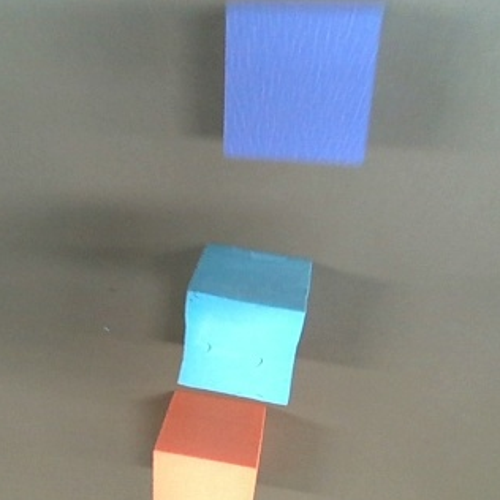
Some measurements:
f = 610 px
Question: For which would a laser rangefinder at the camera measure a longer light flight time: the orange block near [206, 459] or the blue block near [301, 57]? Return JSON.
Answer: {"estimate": "the orange block"}

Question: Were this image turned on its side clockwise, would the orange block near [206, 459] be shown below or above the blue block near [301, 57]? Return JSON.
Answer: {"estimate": "above"}

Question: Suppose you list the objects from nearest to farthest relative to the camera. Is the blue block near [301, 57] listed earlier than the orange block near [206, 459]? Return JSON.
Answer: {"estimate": "yes"}

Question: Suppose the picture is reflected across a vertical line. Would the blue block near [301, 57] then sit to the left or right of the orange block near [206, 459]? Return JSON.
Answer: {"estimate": "left"}

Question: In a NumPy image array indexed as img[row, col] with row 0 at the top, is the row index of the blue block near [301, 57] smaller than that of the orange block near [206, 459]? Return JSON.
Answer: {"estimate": "yes"}

